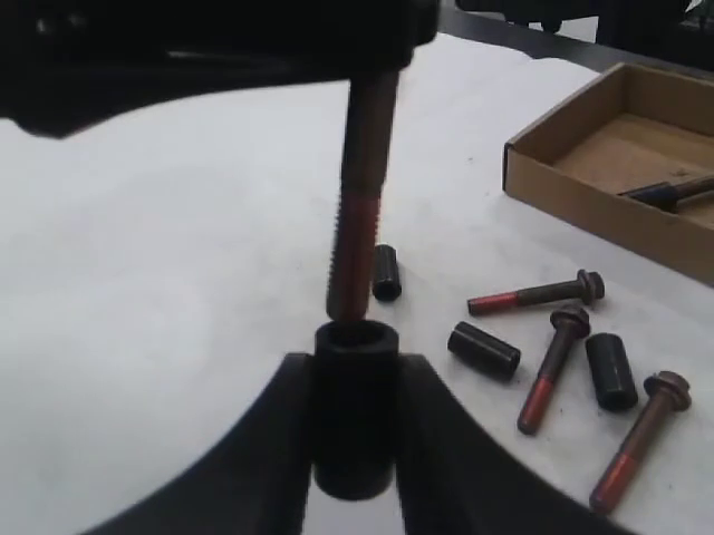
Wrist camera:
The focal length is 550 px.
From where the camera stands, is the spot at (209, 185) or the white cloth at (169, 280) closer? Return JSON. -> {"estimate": "white cloth at (169, 280)"}
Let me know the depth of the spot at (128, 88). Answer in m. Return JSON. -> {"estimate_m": 0.107}
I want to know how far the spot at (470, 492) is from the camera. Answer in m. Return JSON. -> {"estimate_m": 0.069}
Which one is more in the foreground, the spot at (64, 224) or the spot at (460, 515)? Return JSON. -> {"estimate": "spot at (460, 515)"}
